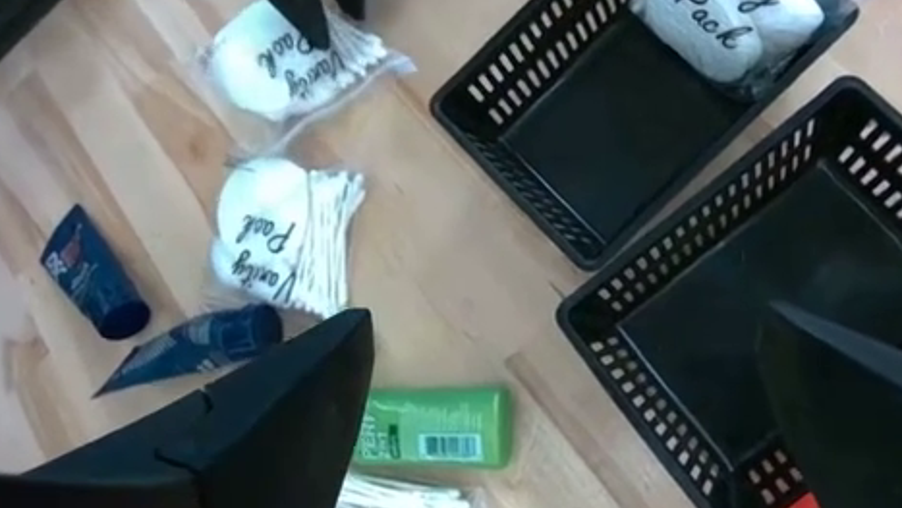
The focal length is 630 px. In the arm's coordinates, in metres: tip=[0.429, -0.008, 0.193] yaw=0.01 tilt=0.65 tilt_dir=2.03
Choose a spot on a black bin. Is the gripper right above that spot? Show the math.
Black bin: pixel (846, 226)
Where the gripper would land: (676, 361)
Offset right in the picture ≈ 0.078 m
Offset up in the picture ≈ 0.059 m
Picture right, in the arm's axes = (cos(yaw), sin(yaw)) = (cos(0.01), sin(0.01)) = (1.000, 0.010)
Picture up, in the arm's axes = (-sin(yaw), cos(yaw)) = (-0.010, 1.000)
Move = offset right * picture right + offset up * picture up = 0.078 * (1.000, 0.010) + 0.059 * (-0.010, 1.000) = (0.077, 0.060) m
Target = tip + move = (0.429, -0.008) + (0.077, 0.060) = (0.506, 0.052) m
Length of the move = sqrt(0.077^2 + 0.060^2) = 0.098 m
Lined up (within 0.02 m)? 0.098 >= 0.02, so no
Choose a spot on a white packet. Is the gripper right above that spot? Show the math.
White packet: pixel (288, 82)
Where the gripper would land: (676, 361)
Offset right in the picture ≈ -0.201 m
Offset up in the picture ≈ 0.153 m
Picture right, in the arm's axes = (cos(yaw), sin(yaw)) = (cos(0.01), sin(0.01)) = (1.000, 0.010)
Picture up, in the arm's axes = (-sin(yaw), cos(yaw)) = (-0.010, 1.000)
Move = offset right * picture right + offset up * picture up = -0.201 * (1.000, 0.010) + 0.153 * (-0.010, 1.000) = (-0.203, 0.151) m
Target = tip + move = (0.429, -0.008) + (-0.203, 0.151) = (0.226, 0.143) m
Length of the move = sqrt((-0.203)^2 + 0.151^2) = 0.253 m
Lined up (within 0.02 m)? 0.253 >= 0.02, so no
